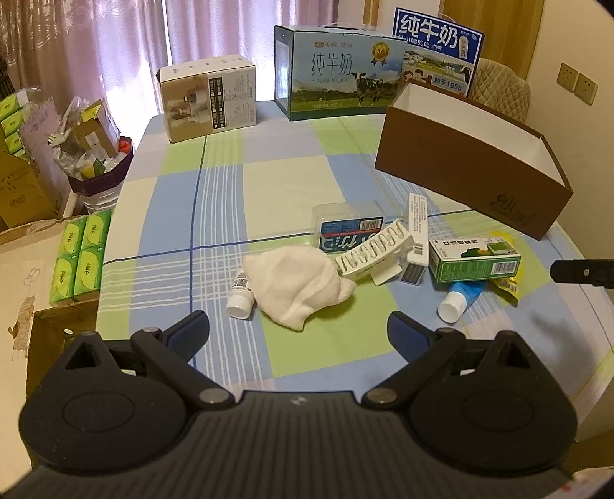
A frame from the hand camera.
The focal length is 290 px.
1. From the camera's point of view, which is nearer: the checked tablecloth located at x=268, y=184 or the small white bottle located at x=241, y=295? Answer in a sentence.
The closer one is the small white bottle.
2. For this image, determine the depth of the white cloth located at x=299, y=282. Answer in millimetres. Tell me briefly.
Close to 266 mm.
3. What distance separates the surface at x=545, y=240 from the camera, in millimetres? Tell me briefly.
382 mm, roughly.
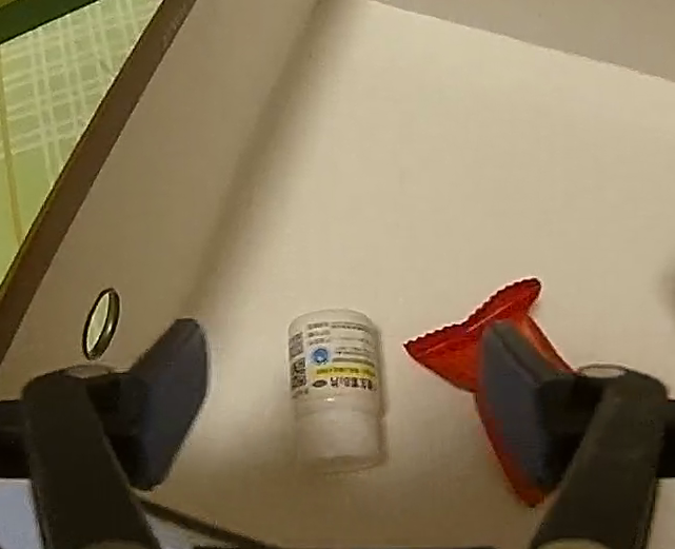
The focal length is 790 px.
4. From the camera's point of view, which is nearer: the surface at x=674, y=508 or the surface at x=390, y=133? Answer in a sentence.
The closer one is the surface at x=674, y=508.
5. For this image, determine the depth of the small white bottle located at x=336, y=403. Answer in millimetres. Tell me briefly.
Close to 238 mm.
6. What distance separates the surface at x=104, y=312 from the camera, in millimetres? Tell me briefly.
203 mm, roughly.
